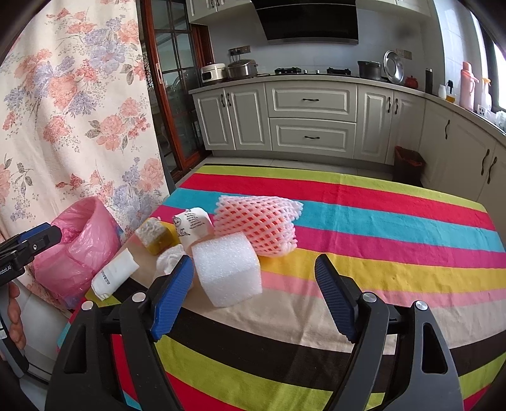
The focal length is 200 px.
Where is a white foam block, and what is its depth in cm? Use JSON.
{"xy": [227, 264], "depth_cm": 18.1}
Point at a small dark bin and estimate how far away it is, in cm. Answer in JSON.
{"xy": [408, 162], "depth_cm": 103.2}
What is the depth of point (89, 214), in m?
0.38
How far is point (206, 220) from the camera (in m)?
0.28
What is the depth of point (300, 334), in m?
0.17
